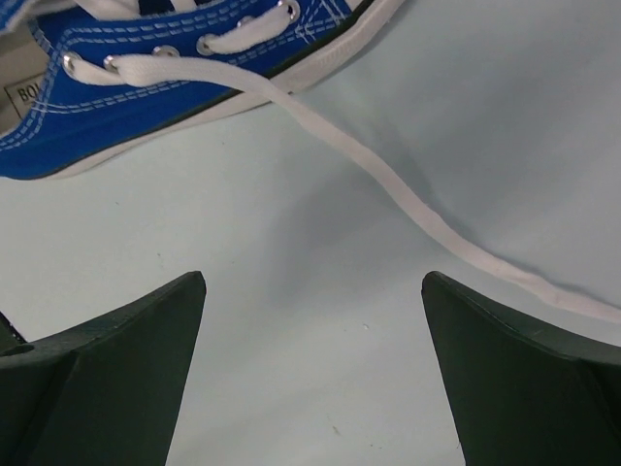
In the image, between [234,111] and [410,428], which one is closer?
[234,111]

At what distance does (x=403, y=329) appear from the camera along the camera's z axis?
223 mm

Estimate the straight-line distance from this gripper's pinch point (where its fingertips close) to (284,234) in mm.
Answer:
70

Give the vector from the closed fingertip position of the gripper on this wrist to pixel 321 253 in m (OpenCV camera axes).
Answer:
(0.005, -0.006, 0.066)

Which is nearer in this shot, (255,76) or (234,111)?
(255,76)

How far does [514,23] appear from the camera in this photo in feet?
0.550

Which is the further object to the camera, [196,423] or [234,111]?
[196,423]

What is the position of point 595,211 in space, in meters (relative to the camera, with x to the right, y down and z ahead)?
(0.140, -0.012, 0.187)

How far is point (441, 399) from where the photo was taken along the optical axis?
0.235 m

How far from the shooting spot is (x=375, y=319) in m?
0.224

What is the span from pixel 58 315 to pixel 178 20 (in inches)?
8.73

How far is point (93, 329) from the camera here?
0.291 feet

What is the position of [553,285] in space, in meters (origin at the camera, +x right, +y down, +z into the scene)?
(0.128, 0.027, 0.202)

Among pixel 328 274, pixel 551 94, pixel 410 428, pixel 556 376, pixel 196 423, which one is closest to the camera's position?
pixel 556 376

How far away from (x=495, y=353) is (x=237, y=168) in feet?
0.520

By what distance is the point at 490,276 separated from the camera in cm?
20.6

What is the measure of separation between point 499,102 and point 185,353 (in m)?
0.174

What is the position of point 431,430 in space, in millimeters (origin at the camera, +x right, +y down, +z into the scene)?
(75, 126, 243)

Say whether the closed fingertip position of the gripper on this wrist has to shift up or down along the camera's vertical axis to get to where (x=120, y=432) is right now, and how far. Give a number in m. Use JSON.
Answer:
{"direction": "down", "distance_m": 0.029}

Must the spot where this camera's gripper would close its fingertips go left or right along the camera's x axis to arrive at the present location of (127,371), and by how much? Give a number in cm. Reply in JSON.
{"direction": "left", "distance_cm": 4.4}

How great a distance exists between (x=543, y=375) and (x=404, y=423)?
0.198 meters

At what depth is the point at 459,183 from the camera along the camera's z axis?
0.632 feet

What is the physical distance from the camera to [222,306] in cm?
23.7

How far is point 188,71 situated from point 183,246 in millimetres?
115

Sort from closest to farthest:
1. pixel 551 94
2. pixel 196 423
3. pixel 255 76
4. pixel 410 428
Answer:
pixel 255 76 < pixel 551 94 < pixel 410 428 < pixel 196 423

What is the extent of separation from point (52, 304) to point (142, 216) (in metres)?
0.101

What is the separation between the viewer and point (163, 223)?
22.4cm
